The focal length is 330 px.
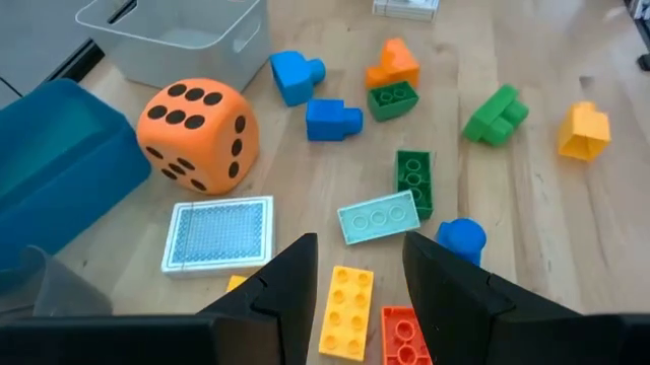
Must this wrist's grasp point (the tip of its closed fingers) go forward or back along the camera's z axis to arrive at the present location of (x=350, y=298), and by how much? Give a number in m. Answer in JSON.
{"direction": "forward", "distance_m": 0.132}

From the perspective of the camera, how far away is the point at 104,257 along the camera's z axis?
29.1 centimetres

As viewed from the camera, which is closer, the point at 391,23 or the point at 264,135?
the point at 264,135

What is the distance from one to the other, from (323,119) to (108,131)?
24.4 cm

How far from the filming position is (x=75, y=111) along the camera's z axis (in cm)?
34.9

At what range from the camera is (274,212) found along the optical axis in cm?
30.1

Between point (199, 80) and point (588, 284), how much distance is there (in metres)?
0.37

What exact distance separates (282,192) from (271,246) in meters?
0.07

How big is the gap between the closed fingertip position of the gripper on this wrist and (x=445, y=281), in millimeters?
39

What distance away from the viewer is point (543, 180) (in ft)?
1.03

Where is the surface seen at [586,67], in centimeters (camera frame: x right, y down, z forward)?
(32.0, -14.7, 40.2)

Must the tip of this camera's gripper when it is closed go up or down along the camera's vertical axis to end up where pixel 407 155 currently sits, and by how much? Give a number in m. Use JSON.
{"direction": "up", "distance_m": 0.048}

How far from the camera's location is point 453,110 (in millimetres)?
372

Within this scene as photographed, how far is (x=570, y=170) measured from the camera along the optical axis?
1.047ft

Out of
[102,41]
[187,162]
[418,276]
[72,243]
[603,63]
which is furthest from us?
[603,63]

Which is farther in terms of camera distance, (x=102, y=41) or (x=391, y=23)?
(x=391, y=23)

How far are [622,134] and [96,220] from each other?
539 millimetres

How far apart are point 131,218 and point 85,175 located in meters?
0.06

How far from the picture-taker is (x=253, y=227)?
0.919ft

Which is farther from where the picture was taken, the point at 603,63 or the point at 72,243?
the point at 603,63

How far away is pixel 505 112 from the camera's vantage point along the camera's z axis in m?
0.33

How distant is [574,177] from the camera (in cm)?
31.4

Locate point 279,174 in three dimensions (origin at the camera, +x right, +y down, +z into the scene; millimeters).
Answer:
(-48, -11, 333)

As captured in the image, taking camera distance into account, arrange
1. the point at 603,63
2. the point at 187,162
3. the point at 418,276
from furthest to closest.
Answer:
the point at 603,63, the point at 187,162, the point at 418,276

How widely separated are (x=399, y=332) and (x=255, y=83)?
12.93 inches

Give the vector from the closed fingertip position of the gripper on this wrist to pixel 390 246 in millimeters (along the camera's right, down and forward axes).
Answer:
(44, 34, 175)

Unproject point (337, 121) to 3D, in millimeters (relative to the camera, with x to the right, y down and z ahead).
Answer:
(10, -65, 330)
